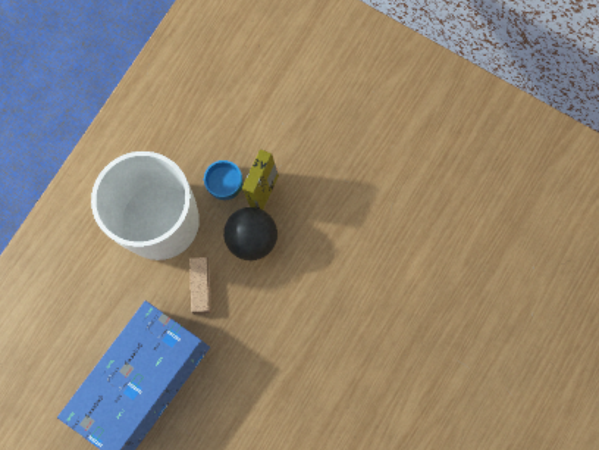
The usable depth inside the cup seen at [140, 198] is 8 cm.
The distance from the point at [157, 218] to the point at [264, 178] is 13 cm.
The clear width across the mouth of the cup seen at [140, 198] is 9 cm.
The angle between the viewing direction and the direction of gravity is 15°.
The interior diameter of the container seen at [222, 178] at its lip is 4 cm.
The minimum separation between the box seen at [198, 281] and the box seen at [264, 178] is 7 cm.
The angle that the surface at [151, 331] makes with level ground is 0°.
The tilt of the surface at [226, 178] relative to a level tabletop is 0°.
